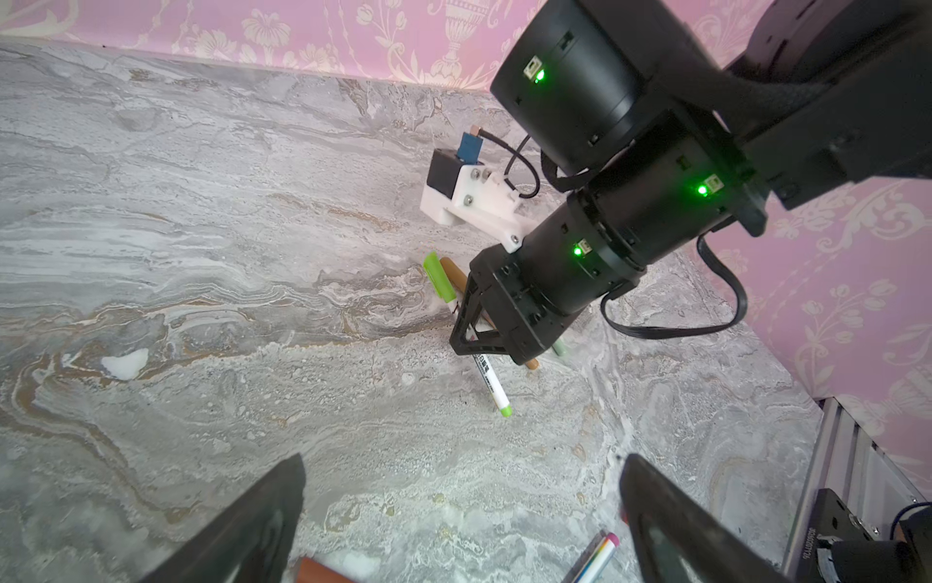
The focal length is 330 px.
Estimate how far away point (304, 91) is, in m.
0.404
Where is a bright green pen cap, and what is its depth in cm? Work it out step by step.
Pixel: (432, 264)
Endpoints: (427, 255), (450, 301)
Size in pixels = √((450 - 427)² + (301 - 255)²) = 51 px
Physical size ≈ 4.5 cm
Distance = focal length × physical size / size in pixels = 330 × 4.5 / 51 = 29.1 cm
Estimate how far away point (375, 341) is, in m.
0.273
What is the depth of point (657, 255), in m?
0.164
